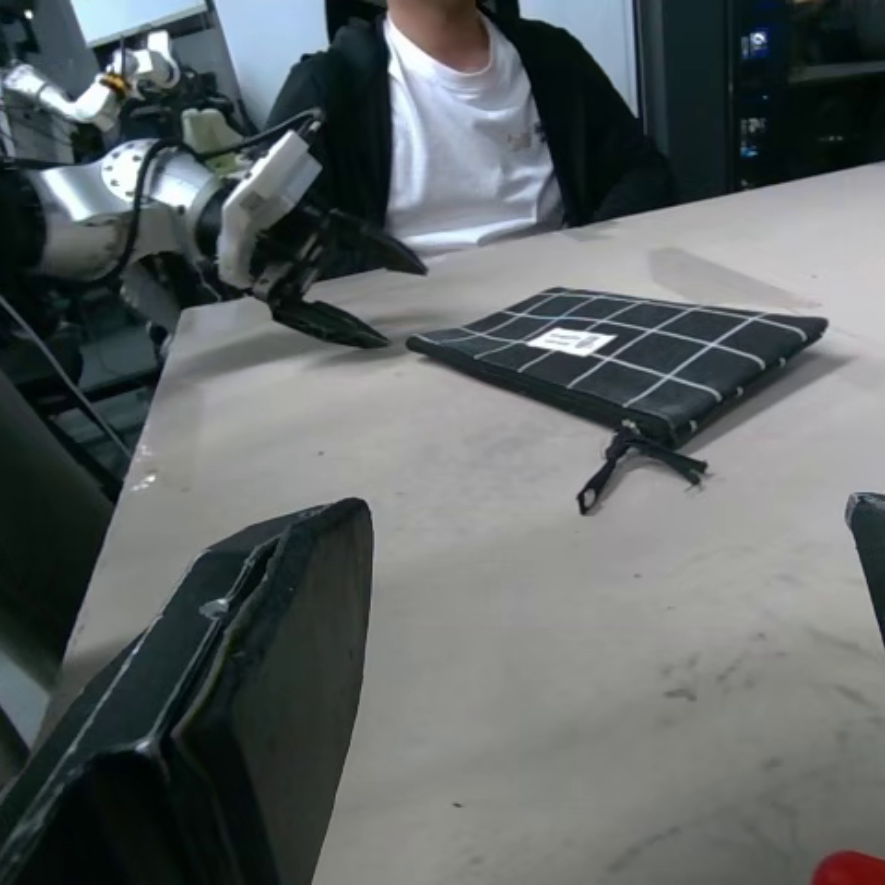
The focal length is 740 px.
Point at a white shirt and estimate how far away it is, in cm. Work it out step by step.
Location: (474, 183)
Opposite edges: (393, 137), (543, 134)
Size in the image = sqrt((543 - 393)^2 + (137 - 134)^2) = 150 px
Actual size: about 18.7 cm
Distance = focal length * actual size / size in the image = 740 * 18.7 / 150 = 92.3 cm
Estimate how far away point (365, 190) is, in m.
0.861
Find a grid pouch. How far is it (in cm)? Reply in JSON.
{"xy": [642, 367], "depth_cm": 36.6}
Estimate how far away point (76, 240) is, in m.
0.458
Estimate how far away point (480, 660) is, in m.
0.225
